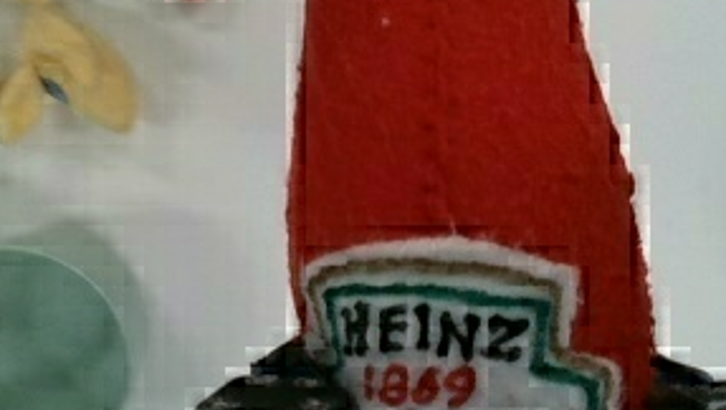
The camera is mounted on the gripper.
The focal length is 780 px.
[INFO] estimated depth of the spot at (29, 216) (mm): 443
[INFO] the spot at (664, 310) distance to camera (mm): 453
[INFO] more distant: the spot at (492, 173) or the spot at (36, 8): spot at (36, 8)
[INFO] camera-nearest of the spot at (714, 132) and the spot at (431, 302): spot at (431, 302)
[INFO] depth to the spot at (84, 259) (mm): 443
